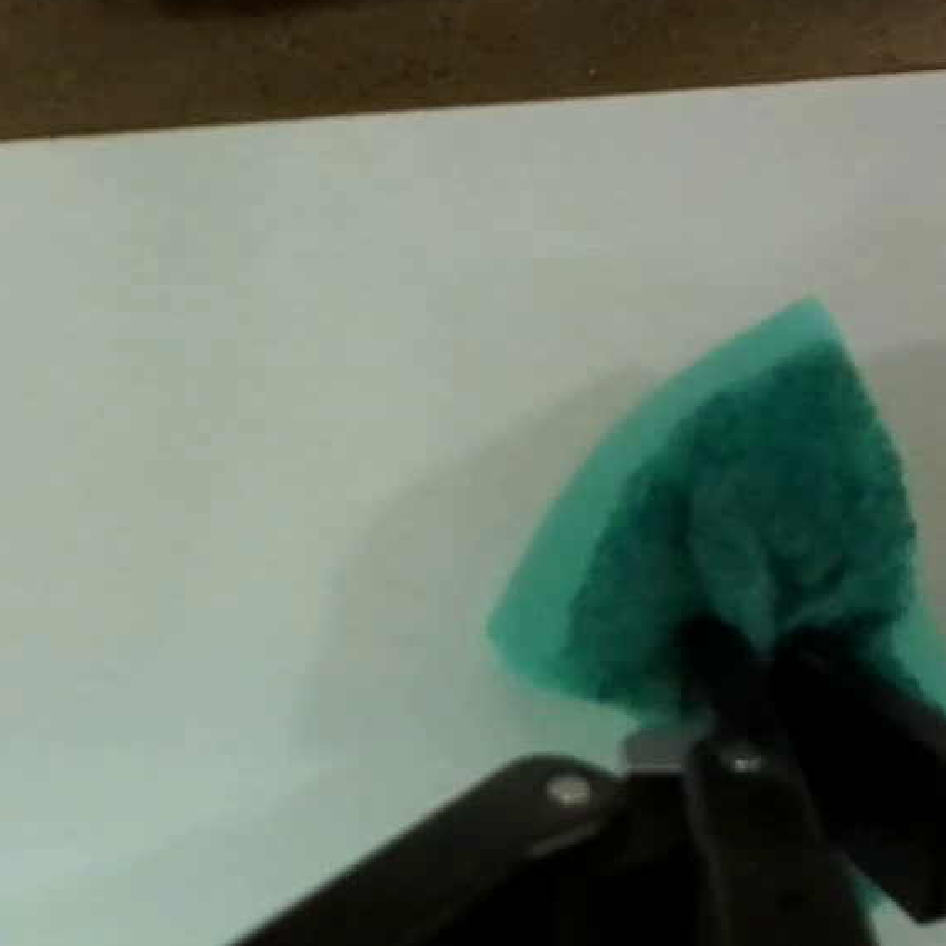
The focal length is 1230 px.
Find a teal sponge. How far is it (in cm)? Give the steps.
Location: (769, 483)
Edge pixels: (493, 641), (912, 503)
Span in the image = sqrt((912 - 493)^2 + (641 - 503)^2) = 441 px
Real span ≈ 6.1 cm
Depth = focal length * real span / span in the image = 1230 * 6.1 / 441 = 17.0 cm
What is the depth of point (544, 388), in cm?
17.5
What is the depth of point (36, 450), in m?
0.174
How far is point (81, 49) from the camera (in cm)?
84.1
